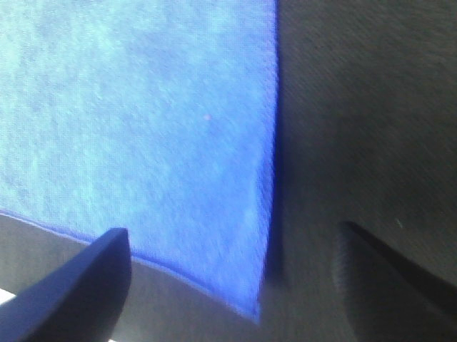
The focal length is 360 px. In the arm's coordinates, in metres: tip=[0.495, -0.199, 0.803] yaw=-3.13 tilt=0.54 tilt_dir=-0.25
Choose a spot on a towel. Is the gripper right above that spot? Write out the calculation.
Towel: pixel (138, 102)
Where the gripper would land: (289, 199)
Gap right in the image ≈ -0.092 m
Gap up in the image ≈ 0.041 m
Image right, in the arm's axes = (cos(yaw), sin(yaw)) = (cos(-3.13), sin(-3.13)) = (-1.000, -0.012)
Image up, in the arm's axes = (-sin(yaw), cos(yaw)) = (0.012, -1.000)
Move = gap right × image right + gap up × image up = -0.092 × (-1.000, -0.012) + 0.041 × (0.012, -1.000) = (0.092, -0.040) m
Target = tip + move = (0.495, -0.199) + (0.092, -0.040) = (0.587, -0.239) m
Length of the move = √(0.092² + (-0.040)²) = 0.100 m
Lined up (within 0.02 m)? 0.100 ≥ 0.02, so no
